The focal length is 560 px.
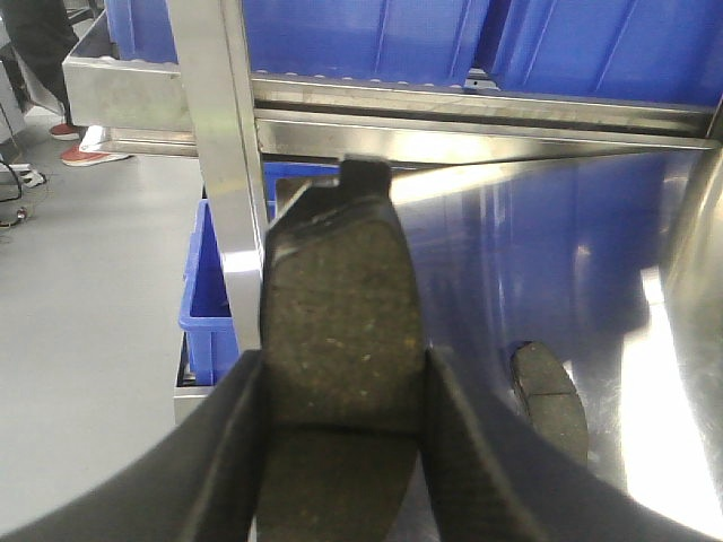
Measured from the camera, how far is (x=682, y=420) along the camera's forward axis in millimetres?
367

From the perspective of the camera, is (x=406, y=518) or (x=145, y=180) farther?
(x=145, y=180)

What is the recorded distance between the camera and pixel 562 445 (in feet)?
1.129

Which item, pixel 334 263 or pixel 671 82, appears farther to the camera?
pixel 671 82

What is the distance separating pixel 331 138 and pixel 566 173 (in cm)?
26.4

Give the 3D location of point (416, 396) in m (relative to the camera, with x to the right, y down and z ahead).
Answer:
(0.013, 0.029, 0.109)

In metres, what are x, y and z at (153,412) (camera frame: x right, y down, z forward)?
(-0.475, 0.404, 1.360)

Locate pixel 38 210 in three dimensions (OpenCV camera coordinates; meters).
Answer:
(-1.107, -0.129, 2.006)

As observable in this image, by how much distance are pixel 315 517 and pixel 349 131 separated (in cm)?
52.6

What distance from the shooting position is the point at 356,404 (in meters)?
0.108

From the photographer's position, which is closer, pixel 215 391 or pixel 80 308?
pixel 215 391

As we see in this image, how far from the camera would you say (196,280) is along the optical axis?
949 millimetres

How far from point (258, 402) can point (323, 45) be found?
641mm

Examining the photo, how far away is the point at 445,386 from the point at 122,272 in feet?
5.899

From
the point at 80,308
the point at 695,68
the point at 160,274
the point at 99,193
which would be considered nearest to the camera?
the point at 695,68

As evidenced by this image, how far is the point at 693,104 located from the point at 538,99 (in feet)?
0.744

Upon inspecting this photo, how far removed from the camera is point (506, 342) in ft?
1.386

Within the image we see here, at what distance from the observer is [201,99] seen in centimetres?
55.4

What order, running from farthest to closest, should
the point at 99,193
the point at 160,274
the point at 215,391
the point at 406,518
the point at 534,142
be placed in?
the point at 99,193 > the point at 160,274 > the point at 534,142 > the point at 406,518 > the point at 215,391

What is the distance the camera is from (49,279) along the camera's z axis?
171.2 centimetres

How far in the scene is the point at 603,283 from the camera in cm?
47.3

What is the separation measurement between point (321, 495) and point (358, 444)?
0.014 metres

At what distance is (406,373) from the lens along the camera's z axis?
10.8cm
